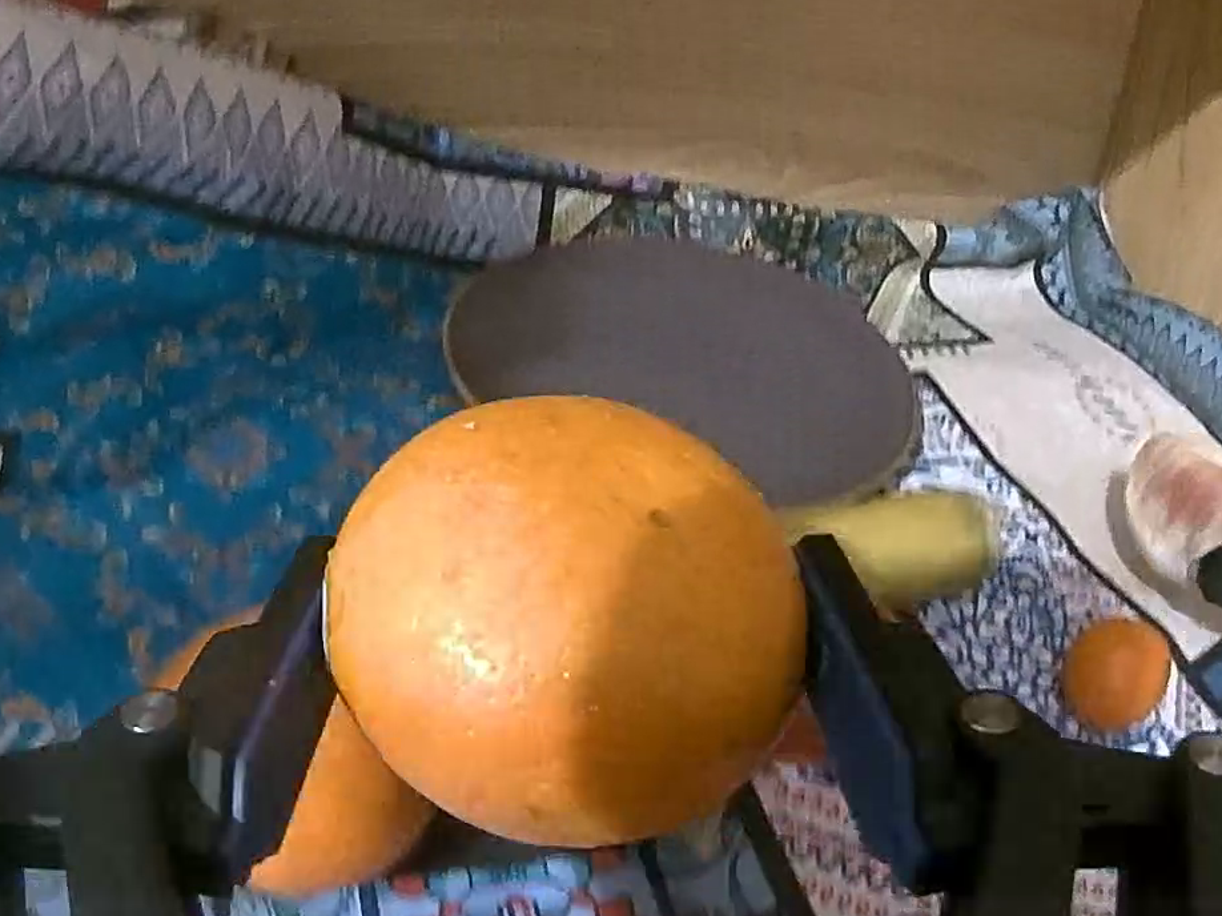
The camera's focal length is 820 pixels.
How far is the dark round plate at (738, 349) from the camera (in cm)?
33.8
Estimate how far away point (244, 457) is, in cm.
26.4
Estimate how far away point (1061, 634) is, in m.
0.228
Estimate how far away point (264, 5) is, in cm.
34.7
